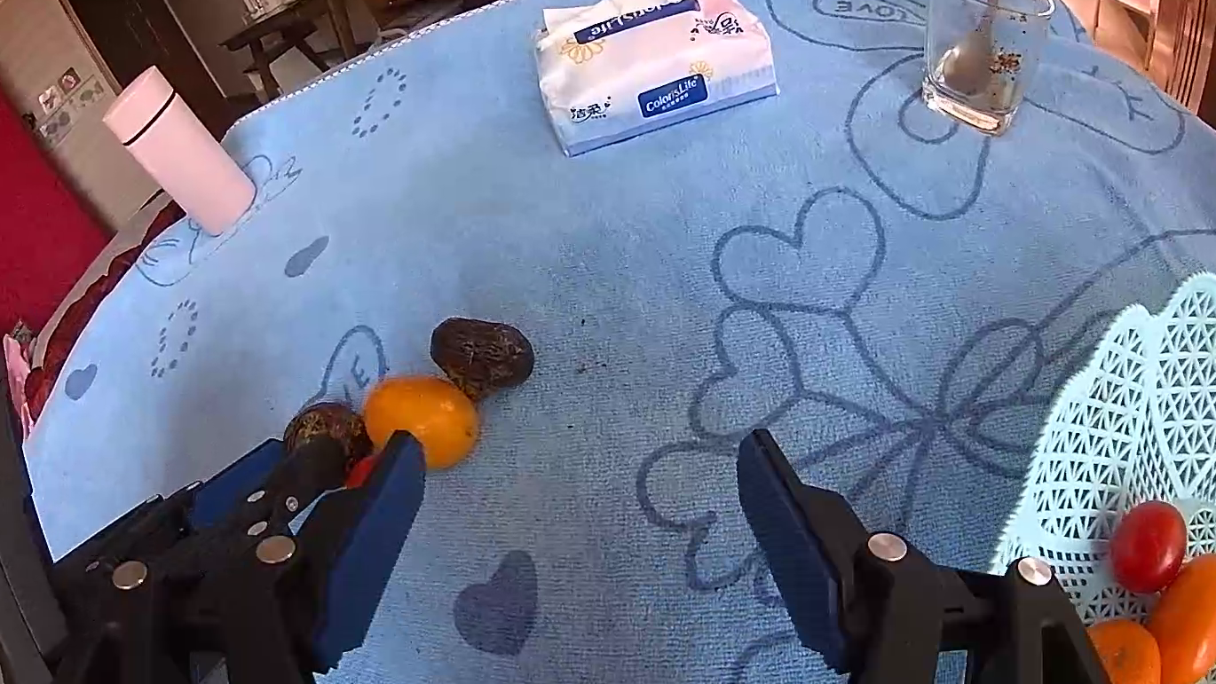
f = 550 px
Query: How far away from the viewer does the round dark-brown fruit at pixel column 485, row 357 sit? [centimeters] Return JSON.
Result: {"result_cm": 19.7}
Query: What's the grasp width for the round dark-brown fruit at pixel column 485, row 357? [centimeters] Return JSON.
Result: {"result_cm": 3.6}
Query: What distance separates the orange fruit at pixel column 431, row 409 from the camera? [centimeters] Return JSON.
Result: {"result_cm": 18.7}
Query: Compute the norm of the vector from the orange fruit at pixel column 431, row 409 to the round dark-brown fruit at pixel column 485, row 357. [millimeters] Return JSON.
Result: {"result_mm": 28}
